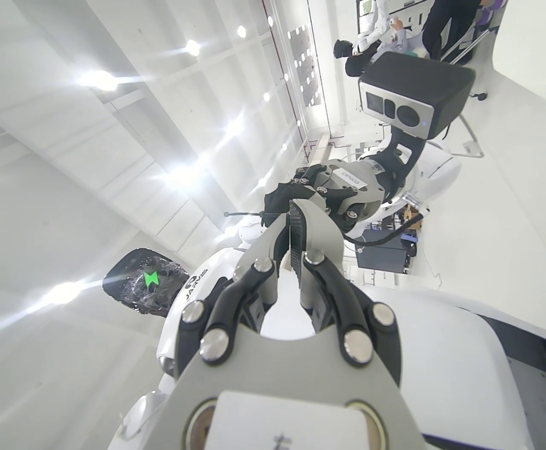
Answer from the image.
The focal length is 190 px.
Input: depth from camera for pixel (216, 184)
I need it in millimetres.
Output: Depth: 4018 millimetres.
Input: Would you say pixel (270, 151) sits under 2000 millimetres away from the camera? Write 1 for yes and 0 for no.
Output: 0
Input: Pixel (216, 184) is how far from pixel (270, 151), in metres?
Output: Close to 1.95 metres.
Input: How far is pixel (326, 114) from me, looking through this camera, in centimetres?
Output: It's 640 centimetres away.
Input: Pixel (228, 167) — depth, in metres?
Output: Around 4.19 metres.
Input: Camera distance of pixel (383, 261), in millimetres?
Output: 4870 millimetres, roughly.
